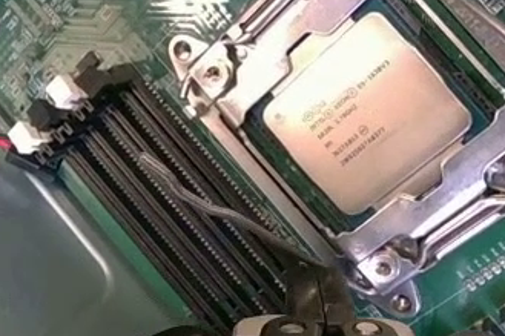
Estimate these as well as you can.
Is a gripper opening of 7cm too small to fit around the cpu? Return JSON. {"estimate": false}
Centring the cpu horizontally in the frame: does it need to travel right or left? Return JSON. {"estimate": "left"}
